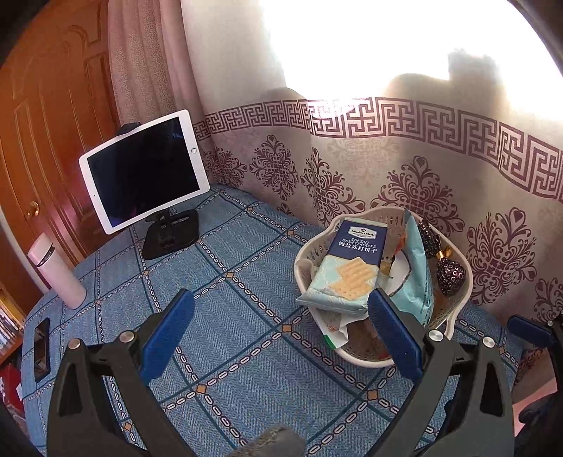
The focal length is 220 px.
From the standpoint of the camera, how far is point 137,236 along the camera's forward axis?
0.455 m

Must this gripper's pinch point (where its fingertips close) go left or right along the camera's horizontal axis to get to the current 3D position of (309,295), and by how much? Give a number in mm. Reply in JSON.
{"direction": "right", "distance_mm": 24}

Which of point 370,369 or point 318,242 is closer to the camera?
point 370,369

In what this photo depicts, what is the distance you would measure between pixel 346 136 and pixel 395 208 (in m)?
0.106

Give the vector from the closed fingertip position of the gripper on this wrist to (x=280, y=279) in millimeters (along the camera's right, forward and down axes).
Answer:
(1, 169, 33)

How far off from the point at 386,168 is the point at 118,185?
435 millimetres

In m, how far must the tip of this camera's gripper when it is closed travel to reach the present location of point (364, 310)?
0.073

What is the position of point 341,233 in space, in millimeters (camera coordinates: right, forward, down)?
(64, 219, 3)

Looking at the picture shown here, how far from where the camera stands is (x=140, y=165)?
1.042ft

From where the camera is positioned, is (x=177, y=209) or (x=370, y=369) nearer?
(x=370, y=369)

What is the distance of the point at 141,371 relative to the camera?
5.3 centimetres

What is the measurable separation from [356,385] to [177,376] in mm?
200

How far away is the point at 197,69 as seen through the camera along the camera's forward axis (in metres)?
0.332

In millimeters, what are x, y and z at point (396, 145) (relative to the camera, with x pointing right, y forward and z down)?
(144, 225, -106)

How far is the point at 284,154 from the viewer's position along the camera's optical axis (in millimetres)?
405

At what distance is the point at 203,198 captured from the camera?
1.756ft

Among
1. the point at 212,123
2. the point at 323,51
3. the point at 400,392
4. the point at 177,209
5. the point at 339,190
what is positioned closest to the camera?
the point at 400,392

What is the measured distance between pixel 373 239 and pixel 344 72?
0.612ft

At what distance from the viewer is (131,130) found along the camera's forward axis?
0.283m

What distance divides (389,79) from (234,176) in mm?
409

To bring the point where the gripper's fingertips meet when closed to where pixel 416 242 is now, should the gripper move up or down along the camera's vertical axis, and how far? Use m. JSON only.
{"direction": "up", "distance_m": 0.025}

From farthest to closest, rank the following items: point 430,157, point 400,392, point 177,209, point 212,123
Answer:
1. point 177,209
2. point 212,123
3. point 430,157
4. point 400,392

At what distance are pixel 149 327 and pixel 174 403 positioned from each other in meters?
0.191

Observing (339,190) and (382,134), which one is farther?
(339,190)

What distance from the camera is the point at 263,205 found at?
45.9cm

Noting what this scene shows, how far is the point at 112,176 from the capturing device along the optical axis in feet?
0.978

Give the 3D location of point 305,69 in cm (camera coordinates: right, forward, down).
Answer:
(3.3, 22.1, -20.8)
